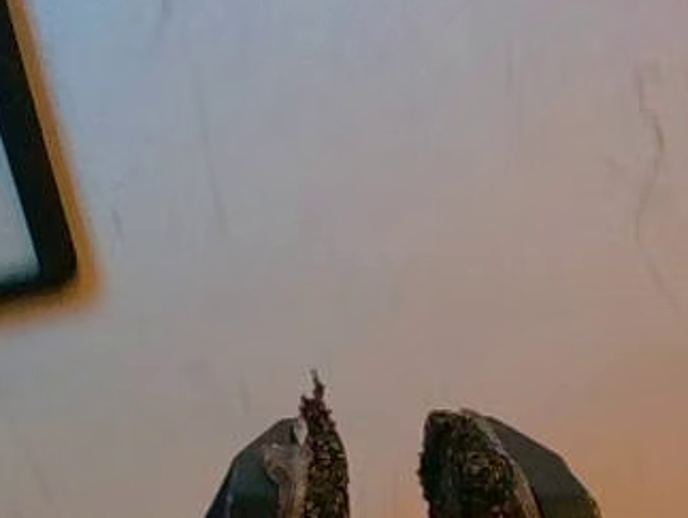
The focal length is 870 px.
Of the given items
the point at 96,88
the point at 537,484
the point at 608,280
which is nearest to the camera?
the point at 537,484

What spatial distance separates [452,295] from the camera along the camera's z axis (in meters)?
0.204

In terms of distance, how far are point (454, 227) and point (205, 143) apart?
0.196 feet

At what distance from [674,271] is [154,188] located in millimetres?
125

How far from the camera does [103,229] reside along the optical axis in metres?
0.188

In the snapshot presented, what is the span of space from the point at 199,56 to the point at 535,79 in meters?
0.074

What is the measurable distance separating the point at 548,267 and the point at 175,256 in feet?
0.287

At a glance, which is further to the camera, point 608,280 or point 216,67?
point 608,280

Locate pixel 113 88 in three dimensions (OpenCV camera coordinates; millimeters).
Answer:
(-49, -36, 183)

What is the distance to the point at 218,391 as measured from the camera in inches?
7.85

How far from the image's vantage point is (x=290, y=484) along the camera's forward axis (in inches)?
3.35

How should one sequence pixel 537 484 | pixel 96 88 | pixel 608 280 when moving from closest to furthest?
1. pixel 537 484
2. pixel 96 88
3. pixel 608 280

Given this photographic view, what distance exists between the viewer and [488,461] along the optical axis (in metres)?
0.090

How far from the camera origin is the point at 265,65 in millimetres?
187

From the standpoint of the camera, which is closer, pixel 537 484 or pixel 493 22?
pixel 537 484

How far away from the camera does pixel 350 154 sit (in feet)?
0.635

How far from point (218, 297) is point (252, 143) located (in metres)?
0.035

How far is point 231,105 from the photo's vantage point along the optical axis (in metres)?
0.187

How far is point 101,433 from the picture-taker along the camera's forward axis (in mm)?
197

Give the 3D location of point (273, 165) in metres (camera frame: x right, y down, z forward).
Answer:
(-0.016, -0.021, 0.191)

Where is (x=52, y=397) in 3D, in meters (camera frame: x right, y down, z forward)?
(-0.068, 0.032, 0.193)

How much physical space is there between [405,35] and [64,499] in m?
0.133

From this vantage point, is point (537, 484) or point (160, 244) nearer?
point (537, 484)
